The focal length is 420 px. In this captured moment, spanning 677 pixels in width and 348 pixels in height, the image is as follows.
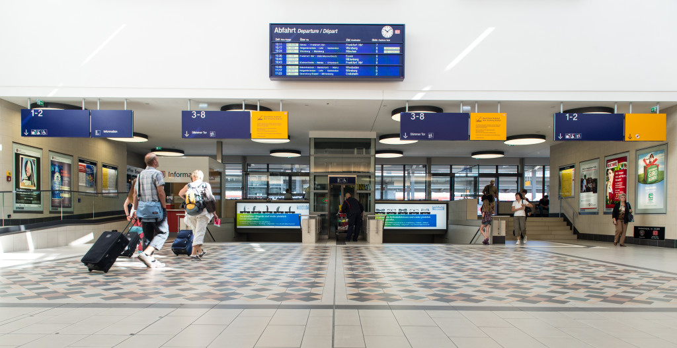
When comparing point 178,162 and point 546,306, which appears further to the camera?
point 178,162

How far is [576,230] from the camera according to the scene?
1641 centimetres

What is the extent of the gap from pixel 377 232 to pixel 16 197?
952 cm

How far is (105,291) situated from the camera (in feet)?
16.0

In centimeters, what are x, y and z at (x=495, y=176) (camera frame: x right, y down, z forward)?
(949, 16, 2552)

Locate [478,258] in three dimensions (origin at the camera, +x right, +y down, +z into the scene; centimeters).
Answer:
(289, 175, 873)

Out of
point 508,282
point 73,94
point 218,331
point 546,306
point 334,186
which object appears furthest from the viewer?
point 334,186

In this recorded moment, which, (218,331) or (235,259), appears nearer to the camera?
(218,331)

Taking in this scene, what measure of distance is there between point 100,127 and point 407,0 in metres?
8.86

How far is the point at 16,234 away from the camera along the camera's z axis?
9328 millimetres

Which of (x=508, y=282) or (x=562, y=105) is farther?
(x=562, y=105)

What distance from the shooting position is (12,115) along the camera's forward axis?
11.5 m

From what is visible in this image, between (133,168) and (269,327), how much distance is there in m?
21.6

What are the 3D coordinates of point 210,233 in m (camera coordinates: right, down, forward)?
(-4.56, 2.12, 15.04)

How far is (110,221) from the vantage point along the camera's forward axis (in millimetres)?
13805

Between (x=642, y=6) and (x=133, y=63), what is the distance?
45.0 ft

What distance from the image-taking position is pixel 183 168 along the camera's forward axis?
611 inches

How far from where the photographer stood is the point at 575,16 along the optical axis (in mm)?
11359

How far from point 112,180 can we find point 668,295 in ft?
63.4

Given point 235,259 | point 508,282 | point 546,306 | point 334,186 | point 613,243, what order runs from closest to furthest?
point 546,306 → point 508,282 → point 235,259 → point 613,243 → point 334,186

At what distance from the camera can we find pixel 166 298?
456 cm

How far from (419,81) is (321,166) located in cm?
618

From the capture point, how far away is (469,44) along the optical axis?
11336 mm
